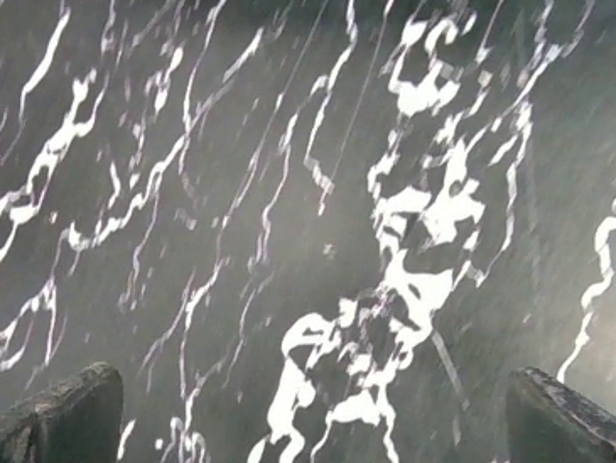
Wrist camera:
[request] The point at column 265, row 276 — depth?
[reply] ~31.4 centimetres
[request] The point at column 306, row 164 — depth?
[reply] ~32.1 centimetres
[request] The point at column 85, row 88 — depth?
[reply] ~40.0 centimetres
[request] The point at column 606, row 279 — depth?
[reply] ~24.8 centimetres
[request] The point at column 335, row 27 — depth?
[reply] ~33.5 centimetres
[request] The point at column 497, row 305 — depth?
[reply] ~26.4 centimetres
